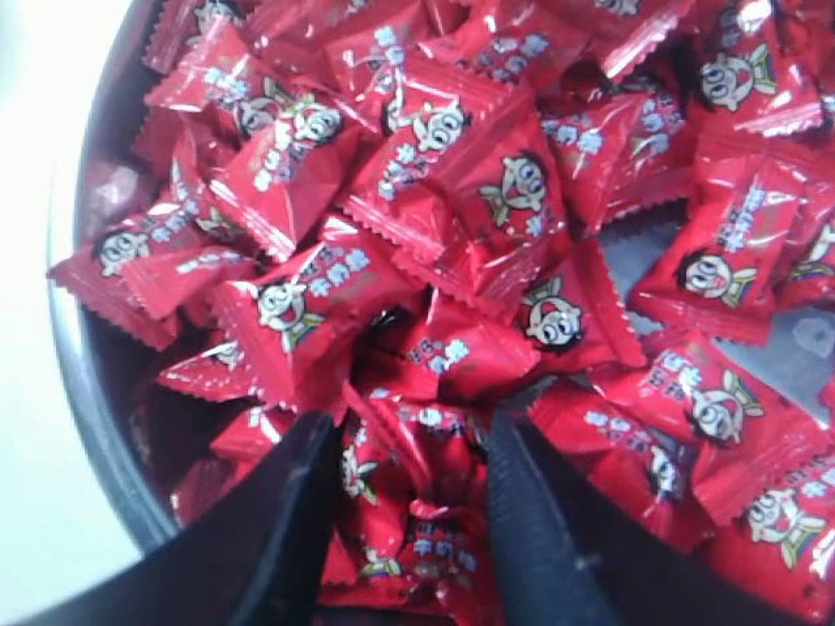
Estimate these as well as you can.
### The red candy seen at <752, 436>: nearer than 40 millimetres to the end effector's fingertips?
nope

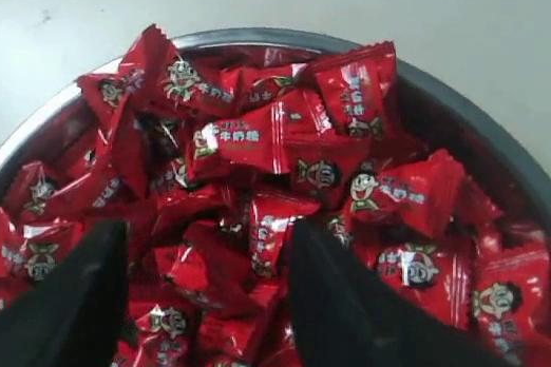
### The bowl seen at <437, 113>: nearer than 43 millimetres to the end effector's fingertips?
nope

